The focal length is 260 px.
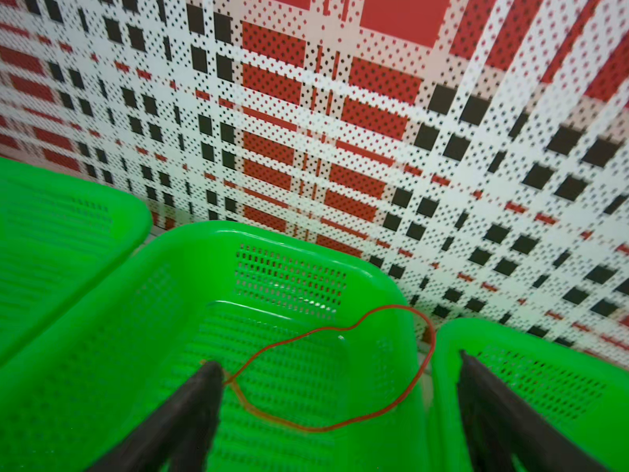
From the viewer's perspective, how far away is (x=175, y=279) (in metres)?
0.290

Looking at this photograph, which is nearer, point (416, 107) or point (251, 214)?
point (416, 107)

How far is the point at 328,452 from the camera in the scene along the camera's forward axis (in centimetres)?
24.2

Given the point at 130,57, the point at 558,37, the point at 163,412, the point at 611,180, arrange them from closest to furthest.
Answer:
the point at 163,412
the point at 558,37
the point at 611,180
the point at 130,57

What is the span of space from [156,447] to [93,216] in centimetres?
34.3

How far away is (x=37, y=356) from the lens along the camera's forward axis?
0.186m

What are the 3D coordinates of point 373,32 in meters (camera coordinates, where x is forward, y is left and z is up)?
(0.223, -0.052, 0.166)

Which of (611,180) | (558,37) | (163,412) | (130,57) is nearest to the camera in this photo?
(163,412)

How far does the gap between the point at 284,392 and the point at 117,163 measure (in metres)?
0.408

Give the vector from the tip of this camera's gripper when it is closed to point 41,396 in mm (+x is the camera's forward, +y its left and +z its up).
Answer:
(90, 178, -45)

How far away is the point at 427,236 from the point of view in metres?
0.308

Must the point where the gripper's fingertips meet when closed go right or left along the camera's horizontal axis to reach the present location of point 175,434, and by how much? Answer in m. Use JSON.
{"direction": "left", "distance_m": 0.044}

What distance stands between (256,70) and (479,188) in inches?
10.23

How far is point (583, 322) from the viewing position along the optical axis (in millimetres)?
282

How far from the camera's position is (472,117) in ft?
0.743

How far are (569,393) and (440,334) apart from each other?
0.546 ft

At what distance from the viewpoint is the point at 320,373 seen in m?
0.293

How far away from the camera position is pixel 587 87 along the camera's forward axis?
7.26 inches

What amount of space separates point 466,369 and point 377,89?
0.238 meters

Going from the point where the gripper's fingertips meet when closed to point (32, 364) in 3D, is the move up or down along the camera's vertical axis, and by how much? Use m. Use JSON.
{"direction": "down", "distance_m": 0.025}

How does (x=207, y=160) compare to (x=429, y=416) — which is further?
(x=207, y=160)

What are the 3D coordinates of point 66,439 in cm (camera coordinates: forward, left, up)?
(20.2, 17.0, -13.1)

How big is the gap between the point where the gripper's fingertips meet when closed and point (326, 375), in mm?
219

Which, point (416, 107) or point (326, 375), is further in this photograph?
point (326, 375)

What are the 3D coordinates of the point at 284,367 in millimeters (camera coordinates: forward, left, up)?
(293, 31, -132)

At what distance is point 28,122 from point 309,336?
53.3cm

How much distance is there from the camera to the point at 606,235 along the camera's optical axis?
229mm
